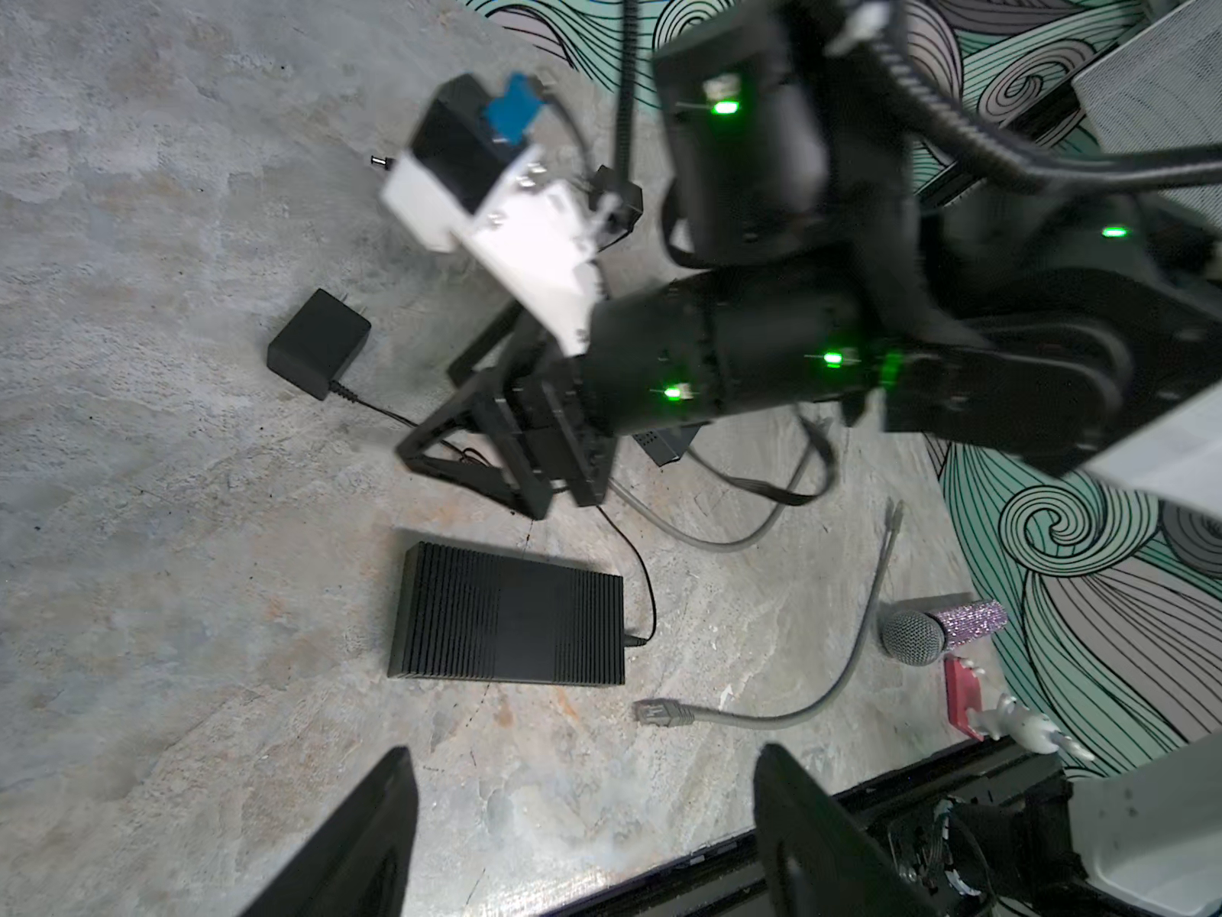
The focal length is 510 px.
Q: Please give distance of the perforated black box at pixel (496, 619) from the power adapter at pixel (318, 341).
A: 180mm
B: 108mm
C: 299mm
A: A
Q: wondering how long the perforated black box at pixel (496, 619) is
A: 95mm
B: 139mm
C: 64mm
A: B
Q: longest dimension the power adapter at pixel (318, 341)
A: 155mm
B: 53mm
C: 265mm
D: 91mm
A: B
